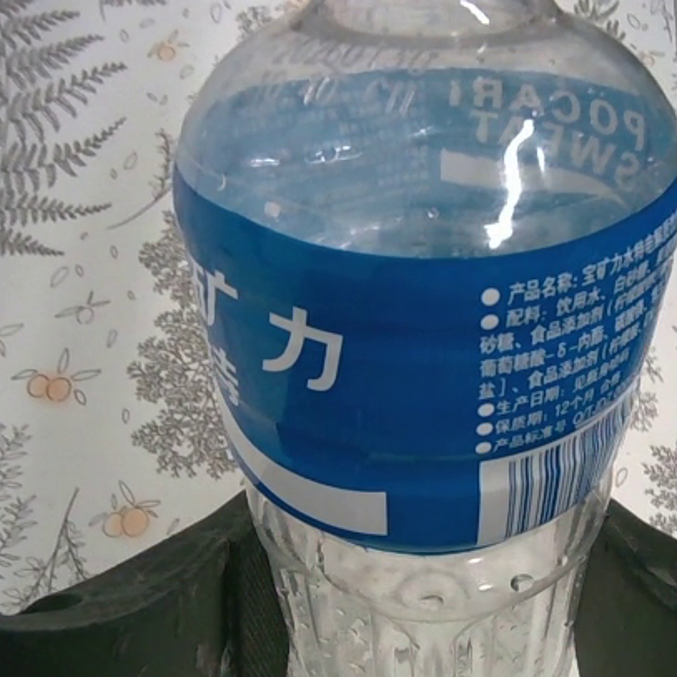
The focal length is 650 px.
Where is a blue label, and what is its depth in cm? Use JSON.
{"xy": [418, 403], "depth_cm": 6.7}
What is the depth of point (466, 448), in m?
0.07
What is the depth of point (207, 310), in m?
0.08
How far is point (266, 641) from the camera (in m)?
0.12
